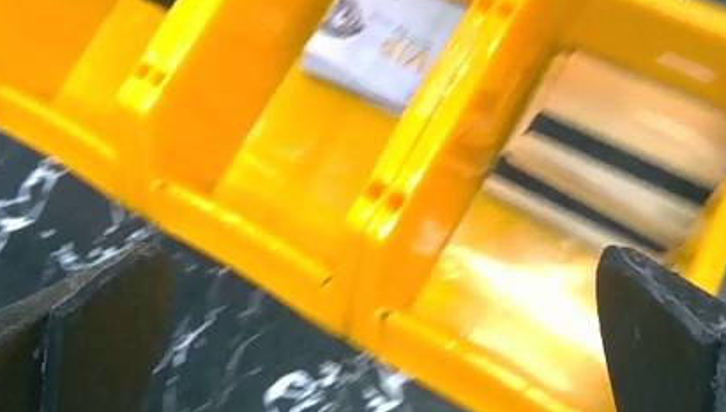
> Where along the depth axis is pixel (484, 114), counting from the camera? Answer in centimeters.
Roughly 31.4cm from the viewpoint.
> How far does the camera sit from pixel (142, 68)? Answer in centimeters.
About 33.9cm.
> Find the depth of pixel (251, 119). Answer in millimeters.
The camera is 397mm from pixel (251, 119).
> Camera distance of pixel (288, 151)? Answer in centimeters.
Roughly 39.3cm.
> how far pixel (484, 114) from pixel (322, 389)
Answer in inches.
About 5.8in apart.
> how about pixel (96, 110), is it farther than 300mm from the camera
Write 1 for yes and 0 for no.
1
